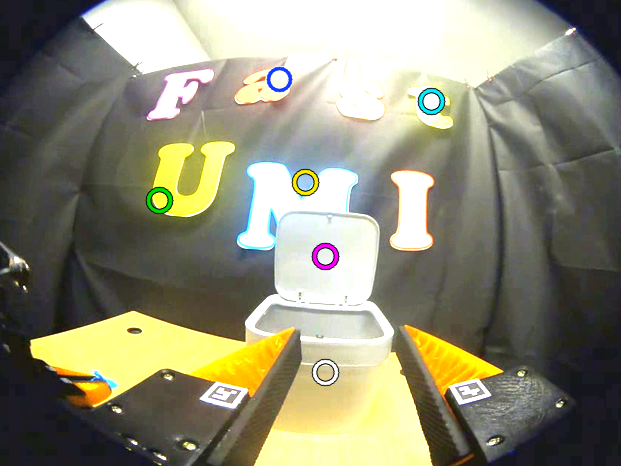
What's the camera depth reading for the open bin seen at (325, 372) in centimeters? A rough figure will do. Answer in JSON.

{"result_cm": 25}

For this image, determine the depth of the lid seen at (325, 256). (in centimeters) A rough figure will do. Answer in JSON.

{"result_cm": 43}

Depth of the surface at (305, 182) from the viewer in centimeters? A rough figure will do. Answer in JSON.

{"result_cm": 71}

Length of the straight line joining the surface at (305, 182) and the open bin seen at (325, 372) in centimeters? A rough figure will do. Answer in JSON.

{"result_cm": 59}

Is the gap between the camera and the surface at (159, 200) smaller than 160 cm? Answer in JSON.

{"result": true}

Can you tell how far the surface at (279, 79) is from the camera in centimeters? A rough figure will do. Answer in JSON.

{"result_cm": 75}

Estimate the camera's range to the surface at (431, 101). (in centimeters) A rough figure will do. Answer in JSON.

{"result_cm": 74}

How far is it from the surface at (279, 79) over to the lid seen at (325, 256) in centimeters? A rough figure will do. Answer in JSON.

{"result_cm": 80}

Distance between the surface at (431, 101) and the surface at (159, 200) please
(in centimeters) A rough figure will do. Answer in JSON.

{"result_cm": 111}

